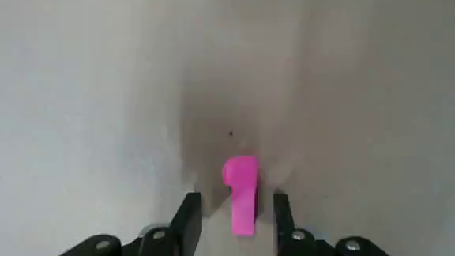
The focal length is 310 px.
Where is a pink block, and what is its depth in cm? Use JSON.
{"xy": [241, 168], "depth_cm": 14.4}
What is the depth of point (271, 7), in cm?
13.3
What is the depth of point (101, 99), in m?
0.15
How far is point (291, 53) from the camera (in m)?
0.14
